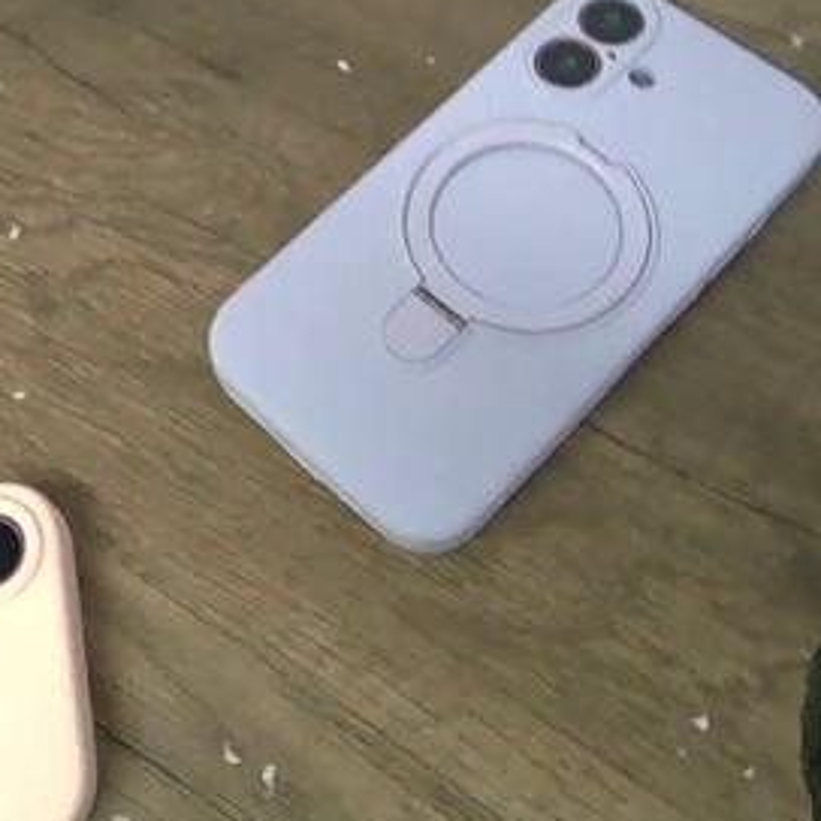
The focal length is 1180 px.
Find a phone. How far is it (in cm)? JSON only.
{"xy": [433, 336], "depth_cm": 26.5}
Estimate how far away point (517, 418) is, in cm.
25.4
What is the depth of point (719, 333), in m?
0.27
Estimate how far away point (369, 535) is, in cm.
25.8
